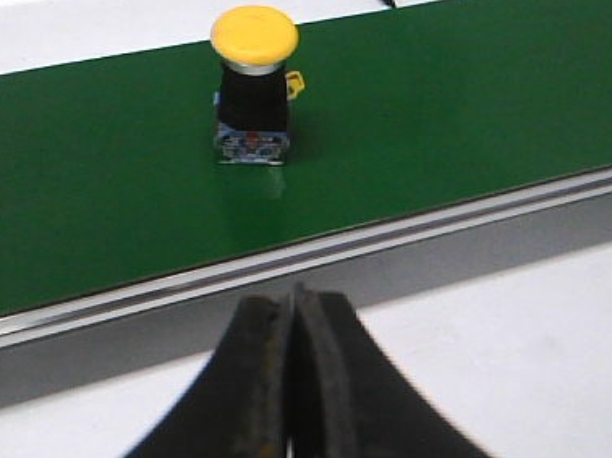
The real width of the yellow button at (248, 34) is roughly 3.7 centimeters.
